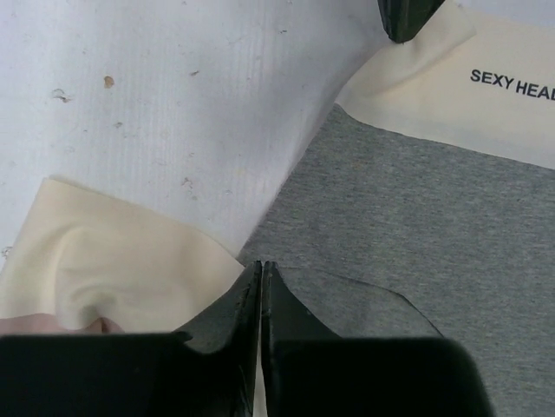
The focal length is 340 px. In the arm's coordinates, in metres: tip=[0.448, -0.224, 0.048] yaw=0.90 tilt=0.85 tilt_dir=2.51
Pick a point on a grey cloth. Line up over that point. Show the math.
Grey cloth: pixel (380, 212)
Where the gripper would land: (269, 257)
Gap right in the image ≈ 0.060 m
Gap up in the image ≈ 0.024 m
Image right, in the arm's axes = (cos(yaw), sin(yaw)) = (cos(0.90), sin(0.90)) = (0.622, 0.783)
Image up, in the arm's axes = (-sin(yaw), cos(yaw)) = (-0.783, 0.622)
Move = gap right × image right + gap up × image up = 0.060 × (0.622, 0.783) + 0.024 × (-0.783, 0.622) = (0.019, 0.062) m
Goal = tip + move = (0.448, -0.224) + (0.019, 0.062) = (0.467, -0.162) m
Distance to move = √(0.019² + 0.062²) = 0.065 m
Already lined up (within 0.02 m)? 0.065 ≥ 0.02, so no
